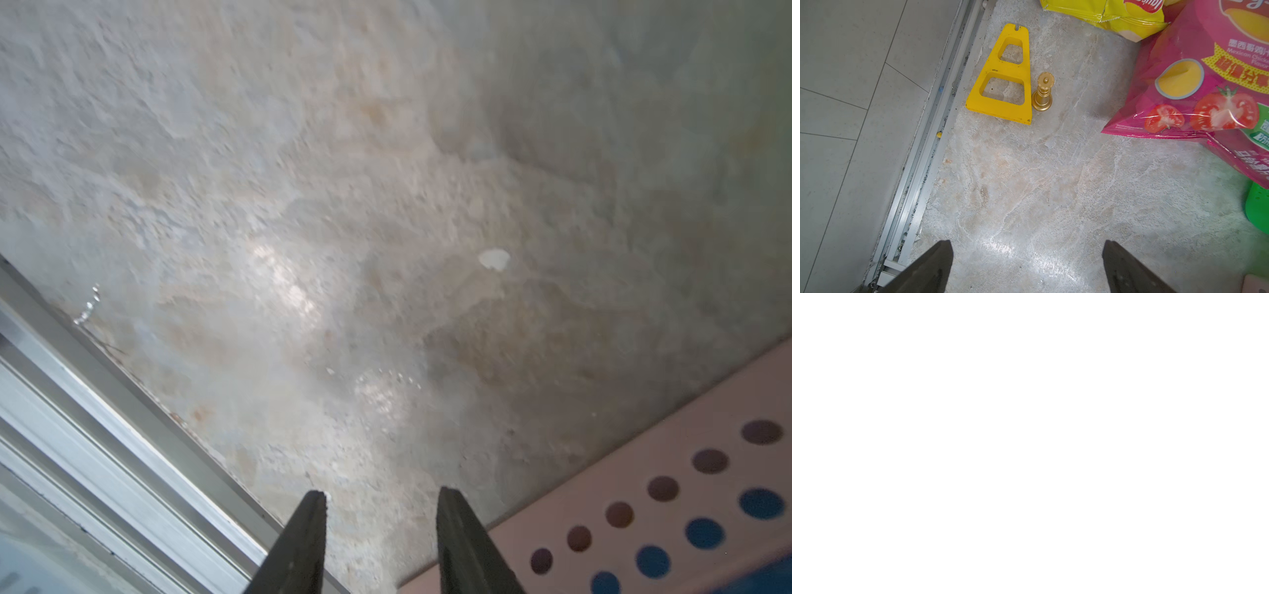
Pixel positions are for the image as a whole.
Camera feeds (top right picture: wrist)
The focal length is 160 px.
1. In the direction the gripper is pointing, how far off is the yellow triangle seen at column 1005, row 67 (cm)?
20
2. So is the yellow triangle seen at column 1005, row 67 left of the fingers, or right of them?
left
